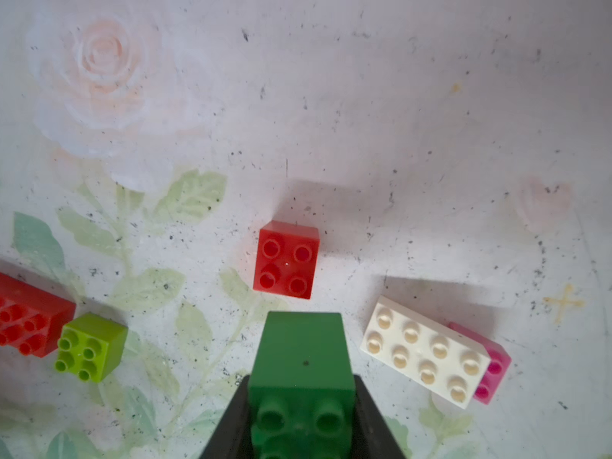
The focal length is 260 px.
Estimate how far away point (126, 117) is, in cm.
16.4
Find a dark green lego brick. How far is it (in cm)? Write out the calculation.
Pixel: (302, 381)
Opposite edges: (248, 385), (354, 385)
Apparent size = 354 - 248 = 106 px
Physical size ~ 3.3 cm
Depth = focal length * physical size / apparent size = 260 * 3.3 / 106 = 8.1 cm
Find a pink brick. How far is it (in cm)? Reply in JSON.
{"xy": [498, 365], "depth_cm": 15.1}
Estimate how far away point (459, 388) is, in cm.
14.2
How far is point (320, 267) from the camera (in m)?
0.176
